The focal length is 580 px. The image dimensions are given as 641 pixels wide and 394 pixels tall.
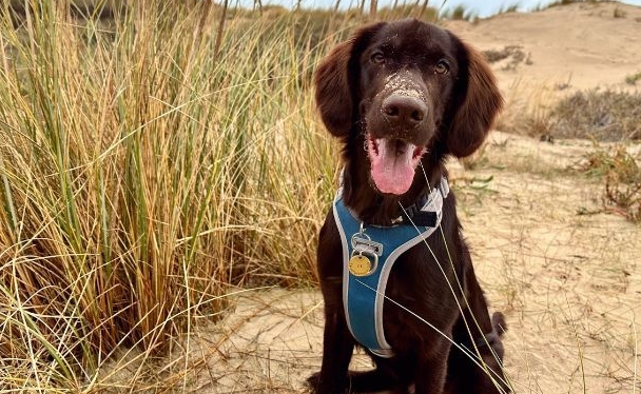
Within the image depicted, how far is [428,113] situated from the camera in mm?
1711

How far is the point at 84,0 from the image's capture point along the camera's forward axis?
2518 millimetres

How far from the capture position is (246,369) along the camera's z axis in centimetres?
223

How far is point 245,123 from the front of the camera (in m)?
2.79

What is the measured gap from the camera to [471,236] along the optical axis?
12.7 feet

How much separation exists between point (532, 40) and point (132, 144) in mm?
20751

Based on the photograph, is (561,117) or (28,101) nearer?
(28,101)

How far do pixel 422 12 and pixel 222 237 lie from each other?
145 centimetres

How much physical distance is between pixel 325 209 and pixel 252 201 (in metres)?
0.36

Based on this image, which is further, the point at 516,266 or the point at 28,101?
the point at 516,266

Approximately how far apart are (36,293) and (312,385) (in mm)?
1005

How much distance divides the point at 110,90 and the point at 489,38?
21.2 metres

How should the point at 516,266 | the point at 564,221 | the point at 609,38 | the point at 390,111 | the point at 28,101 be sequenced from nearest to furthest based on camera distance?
the point at 390,111, the point at 28,101, the point at 516,266, the point at 564,221, the point at 609,38

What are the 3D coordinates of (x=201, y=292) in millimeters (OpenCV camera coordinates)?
(-474, 381, 2343)

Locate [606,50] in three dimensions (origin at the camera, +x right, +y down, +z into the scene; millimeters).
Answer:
(9025, -4637, 18333)

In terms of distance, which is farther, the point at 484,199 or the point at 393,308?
the point at 484,199

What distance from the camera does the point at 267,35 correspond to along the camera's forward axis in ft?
10.8

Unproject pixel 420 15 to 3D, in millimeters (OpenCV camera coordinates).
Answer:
(489, -892, 2865)

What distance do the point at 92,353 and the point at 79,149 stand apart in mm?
713

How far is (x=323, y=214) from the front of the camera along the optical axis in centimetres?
288

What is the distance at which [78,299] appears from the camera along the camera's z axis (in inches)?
71.6

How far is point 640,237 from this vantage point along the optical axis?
3753 mm

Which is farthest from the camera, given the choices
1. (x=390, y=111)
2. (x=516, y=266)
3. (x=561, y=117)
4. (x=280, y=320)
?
(x=561, y=117)
